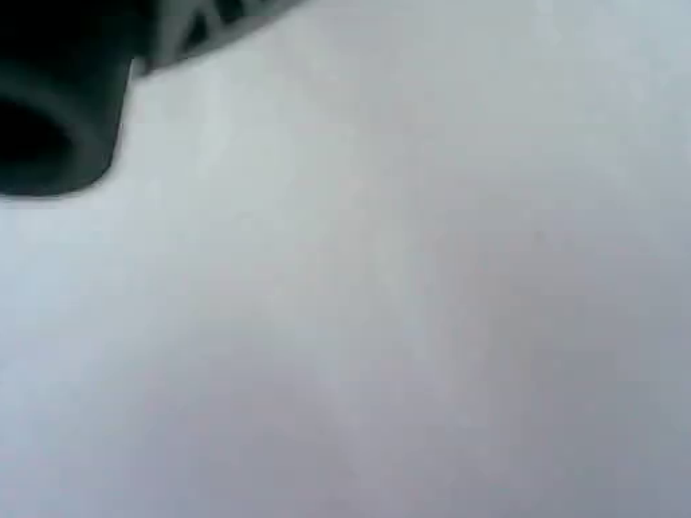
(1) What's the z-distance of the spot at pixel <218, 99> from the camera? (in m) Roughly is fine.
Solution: 0.20 m.
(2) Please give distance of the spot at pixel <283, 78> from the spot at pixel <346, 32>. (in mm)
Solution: Around 24 mm.
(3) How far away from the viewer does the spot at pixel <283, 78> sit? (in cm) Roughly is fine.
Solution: The depth is 19 cm.
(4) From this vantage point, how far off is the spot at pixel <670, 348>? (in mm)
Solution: I'd say 207 mm.
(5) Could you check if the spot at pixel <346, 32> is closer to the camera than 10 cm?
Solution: No
